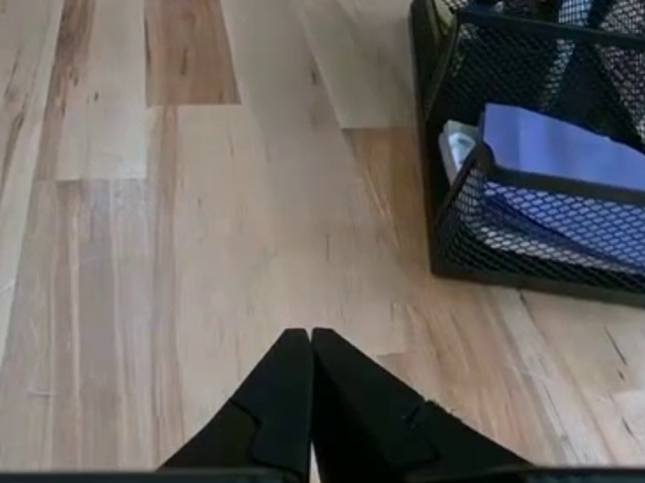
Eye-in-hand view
> Camera distance of point x=434, y=399? (in inches) Format: JSON
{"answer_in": 7.2}
> Camera distance of point x=183, y=16? (in inches) Format: JSON
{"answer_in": 12.4}
> Camera distance of point x=586, y=332? (in inches) Format: JSON
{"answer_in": 8.4}
> Camera distance of point x=296, y=352? (in inches) Format: JSON
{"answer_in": 3.6}
> Camera distance of point x=501, y=44? (in inches) Format: JSON
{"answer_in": 10.2}
